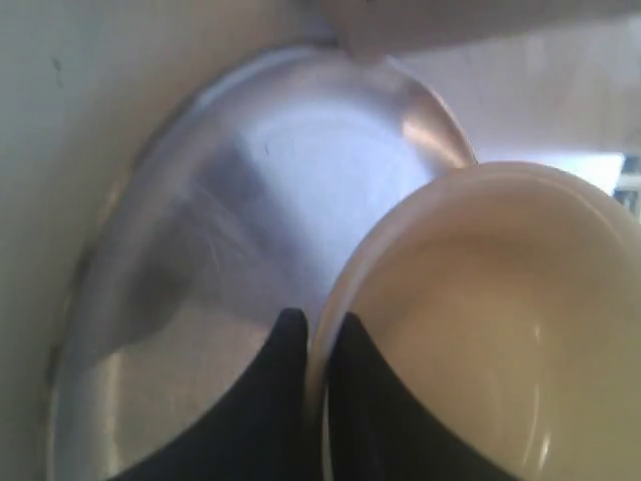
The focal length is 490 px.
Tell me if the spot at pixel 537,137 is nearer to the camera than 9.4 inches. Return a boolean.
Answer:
false
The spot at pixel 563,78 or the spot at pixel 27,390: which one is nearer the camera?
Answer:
the spot at pixel 27,390
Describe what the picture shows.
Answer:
A blurry close-up shows dark gripper fingers at the rim of a cream-coloured round dish or bowl, with a shiny round metal tray or plate behind it.
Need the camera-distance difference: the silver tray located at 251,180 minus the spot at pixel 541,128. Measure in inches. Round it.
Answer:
around -7 inches
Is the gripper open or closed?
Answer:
It looks closed, or nearly so.
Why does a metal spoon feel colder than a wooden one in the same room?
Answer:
Metal conducts heat away from your hand faster than wood does.
